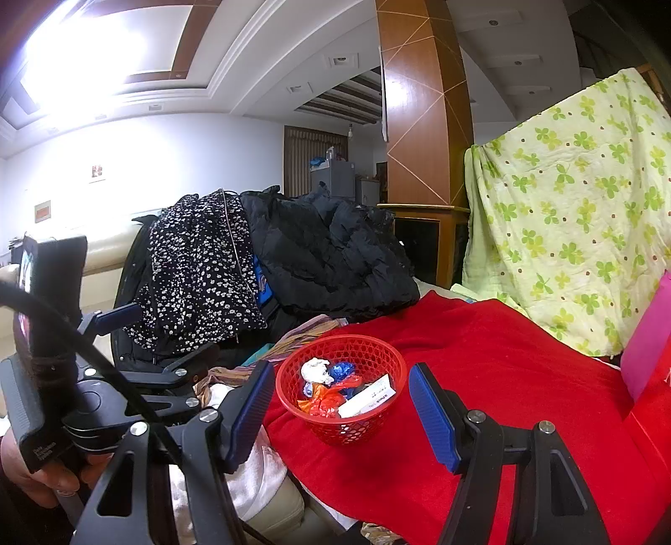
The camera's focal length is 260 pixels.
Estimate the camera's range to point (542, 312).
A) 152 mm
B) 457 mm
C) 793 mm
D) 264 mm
C) 793 mm
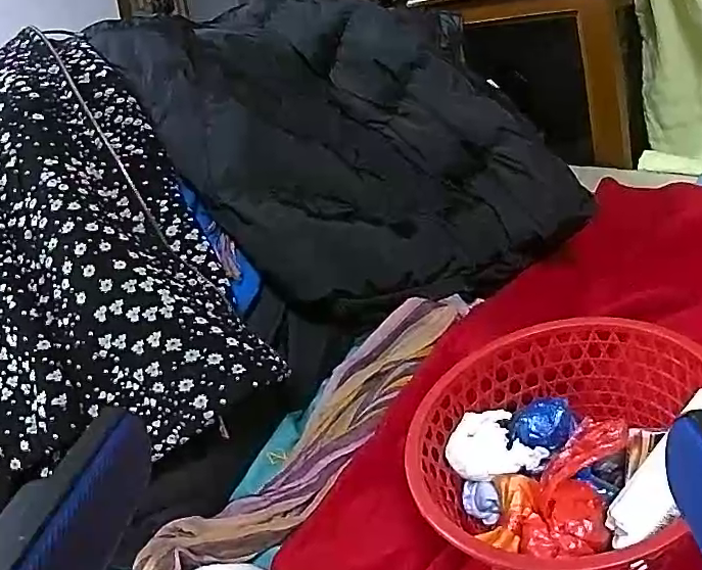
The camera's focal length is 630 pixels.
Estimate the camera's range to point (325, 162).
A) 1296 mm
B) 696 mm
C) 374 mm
B) 696 mm
